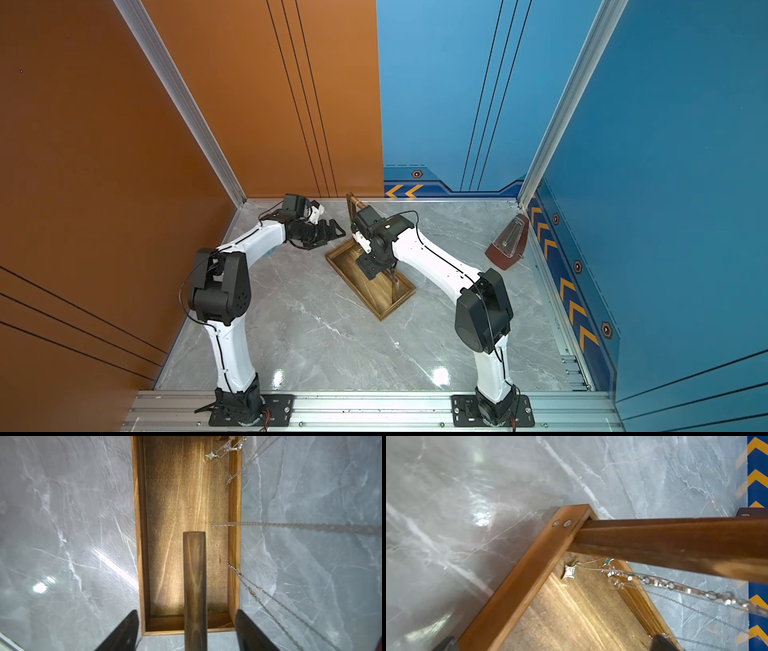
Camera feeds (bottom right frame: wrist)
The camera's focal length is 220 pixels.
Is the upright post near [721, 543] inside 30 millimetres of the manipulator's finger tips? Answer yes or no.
no
